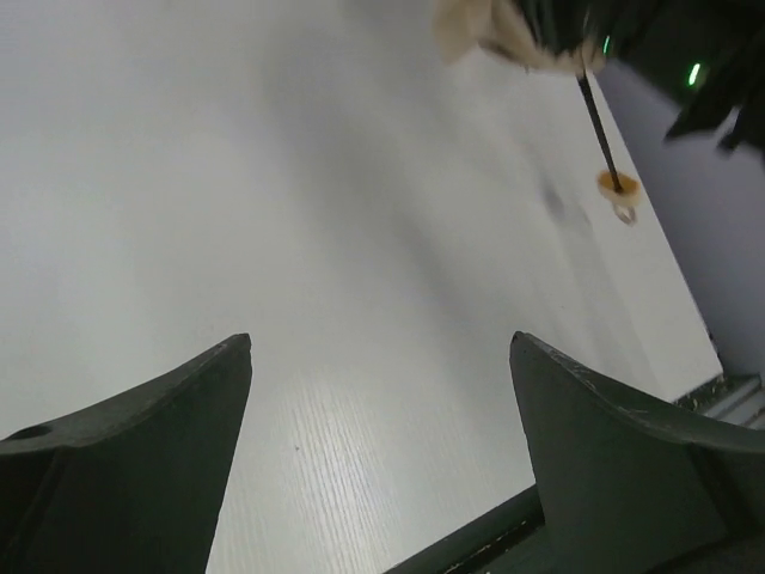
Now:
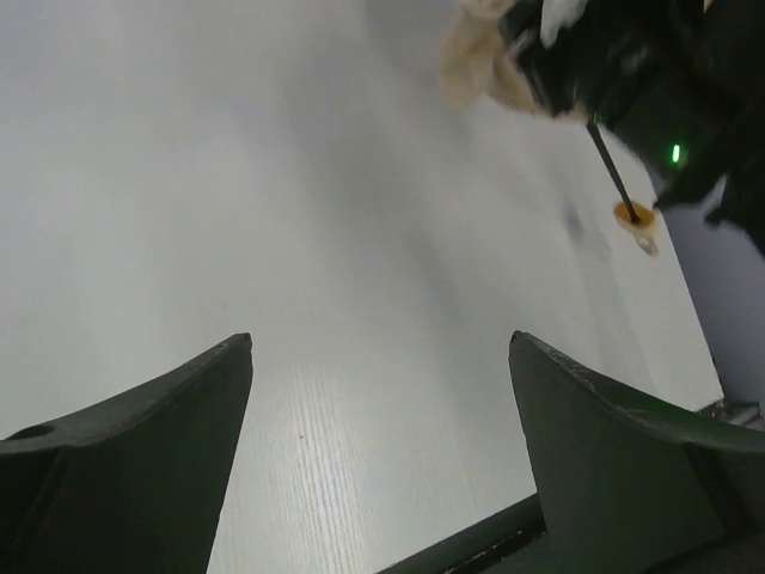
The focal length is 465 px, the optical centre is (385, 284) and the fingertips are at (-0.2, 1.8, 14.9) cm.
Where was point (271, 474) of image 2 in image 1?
[270, 485]
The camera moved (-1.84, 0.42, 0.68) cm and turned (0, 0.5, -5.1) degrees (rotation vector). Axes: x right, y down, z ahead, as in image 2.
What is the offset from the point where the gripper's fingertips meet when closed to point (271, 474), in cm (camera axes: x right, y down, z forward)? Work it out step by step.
Same point in image 1: (270, 485)
Lens distortion: small
Without the rotation = (270, 485) rotated by (0, -0.5, 5.1) degrees = (248, 474)
Shift in x = 248 - 271 = -23 px
Pixels from centre = 248 - 385 = -137 px
Depth = (focal length * move right - pixels from centre * move ahead) / shift = (465 * (-1.84) - (-137) * 0.68) / (-23) = (-855.6 - (-93.16)) / (-23) = -762.44 / (-23) = 33.1 cm
Right of the camera = (x - centre x) * depth / focal length = (271 - 385) * 33.1 / 465 = -8.1 cm
Down from the camera = (y - centre y) * depth / focal length = (474 - 284) * 33.1 / 465 = 13.5 cm
From the fingertips = (right, down, depth) - fingertips = (-8.1, 13.5, 33.1) - (-0.2, 1.8, 14.9) = (-7.9, 11.7, 18.2) cm
Would closing now pinch that exact spot? no
